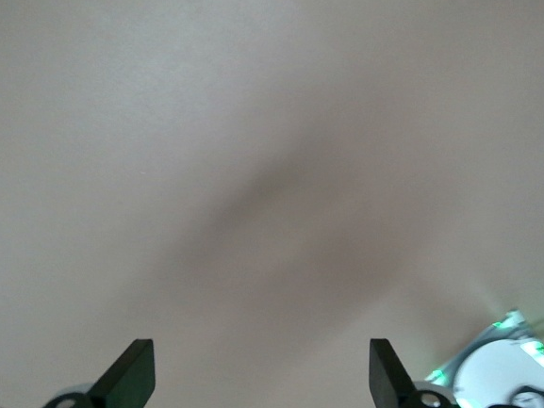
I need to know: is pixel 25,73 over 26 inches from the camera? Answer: No
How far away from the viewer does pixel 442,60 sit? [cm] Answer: 46.9 centimetres
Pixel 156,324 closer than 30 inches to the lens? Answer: Yes
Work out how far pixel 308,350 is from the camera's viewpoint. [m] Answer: 0.548 metres
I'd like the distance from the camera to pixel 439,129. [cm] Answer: 49.3 centimetres
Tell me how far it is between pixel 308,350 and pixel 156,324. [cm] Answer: 22.5 centimetres
